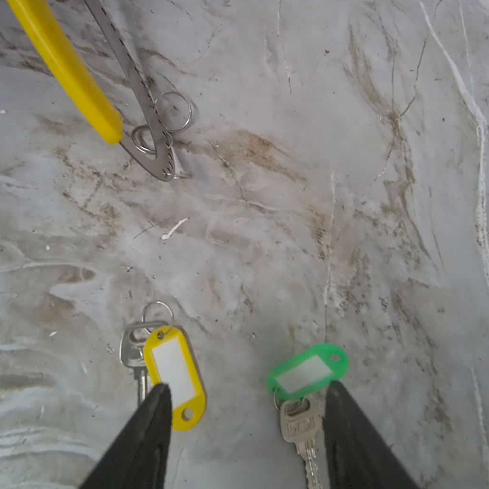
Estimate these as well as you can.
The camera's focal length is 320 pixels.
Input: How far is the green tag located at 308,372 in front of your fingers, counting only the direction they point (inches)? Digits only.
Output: 2.1
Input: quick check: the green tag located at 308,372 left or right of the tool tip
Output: right
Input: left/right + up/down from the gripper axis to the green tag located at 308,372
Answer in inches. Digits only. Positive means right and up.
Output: [1.3, -2.2]
